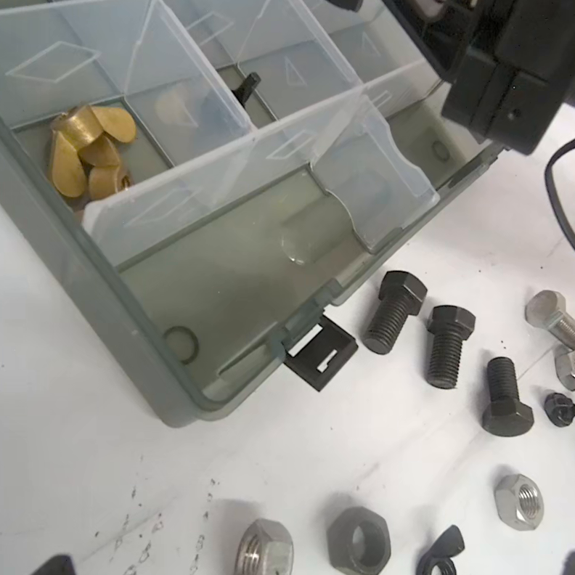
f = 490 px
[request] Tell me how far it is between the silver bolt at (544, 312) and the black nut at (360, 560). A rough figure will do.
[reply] 0.21 m.
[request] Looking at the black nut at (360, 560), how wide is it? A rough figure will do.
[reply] 0.03 m.
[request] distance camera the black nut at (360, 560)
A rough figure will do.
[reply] 0.20 m.
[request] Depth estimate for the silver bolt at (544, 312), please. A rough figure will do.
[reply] 0.33 m.
